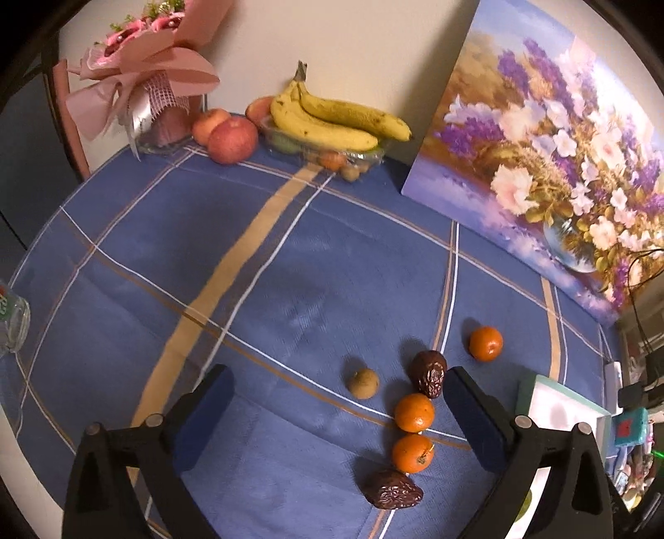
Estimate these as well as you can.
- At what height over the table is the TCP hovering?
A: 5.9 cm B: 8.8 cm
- B
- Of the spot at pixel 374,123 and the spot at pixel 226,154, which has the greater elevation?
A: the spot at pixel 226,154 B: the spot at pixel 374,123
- B
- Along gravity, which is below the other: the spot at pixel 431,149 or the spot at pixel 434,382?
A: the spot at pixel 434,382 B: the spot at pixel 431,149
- A
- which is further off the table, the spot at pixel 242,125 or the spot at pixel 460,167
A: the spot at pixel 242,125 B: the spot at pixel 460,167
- B
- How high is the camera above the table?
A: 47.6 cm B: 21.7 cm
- B
